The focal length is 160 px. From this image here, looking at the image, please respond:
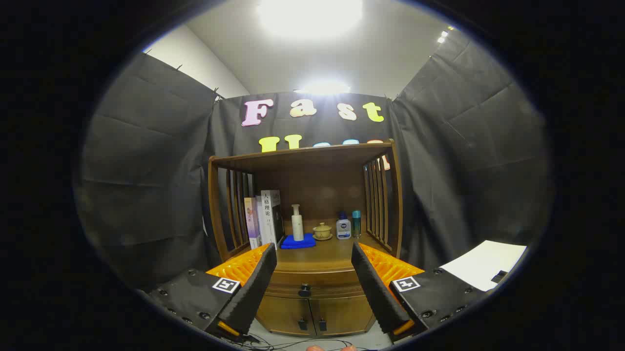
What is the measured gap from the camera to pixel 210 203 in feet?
1.328

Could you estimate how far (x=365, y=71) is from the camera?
2.509 meters

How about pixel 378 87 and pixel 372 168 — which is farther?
pixel 378 87

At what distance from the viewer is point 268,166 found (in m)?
0.603

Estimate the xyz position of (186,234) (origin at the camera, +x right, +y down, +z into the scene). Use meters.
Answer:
(-0.819, 0.382, 0.705)

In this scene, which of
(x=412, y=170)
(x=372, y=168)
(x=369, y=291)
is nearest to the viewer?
(x=369, y=291)

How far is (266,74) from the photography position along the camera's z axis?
2.597 meters

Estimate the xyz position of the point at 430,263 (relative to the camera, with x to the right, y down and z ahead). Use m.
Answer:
(0.769, 0.628, 0.724)

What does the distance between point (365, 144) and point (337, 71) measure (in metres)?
3.456

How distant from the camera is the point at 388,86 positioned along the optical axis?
286.8 centimetres

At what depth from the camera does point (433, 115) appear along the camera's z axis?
0.932 metres

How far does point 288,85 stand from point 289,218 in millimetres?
3721

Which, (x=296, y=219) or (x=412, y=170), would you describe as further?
(x=412, y=170)

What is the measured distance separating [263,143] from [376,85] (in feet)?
10.964

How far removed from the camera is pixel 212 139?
1.114 metres

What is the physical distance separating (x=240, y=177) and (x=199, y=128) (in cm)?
96.5

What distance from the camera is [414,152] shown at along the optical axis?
3.840ft

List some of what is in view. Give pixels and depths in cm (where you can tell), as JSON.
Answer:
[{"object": "dark drawer knob", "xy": [304, 291], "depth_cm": 34.3}, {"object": "cabinet", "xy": [313, 312]}, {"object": "small lidded cup", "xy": [322, 231], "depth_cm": 63.4}, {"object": "short white bottle", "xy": [343, 227], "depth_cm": 63.7}, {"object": "white pump bottle", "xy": [298, 223], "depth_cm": 63.3}, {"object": "countertop", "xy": [324, 254], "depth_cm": 49.3}]
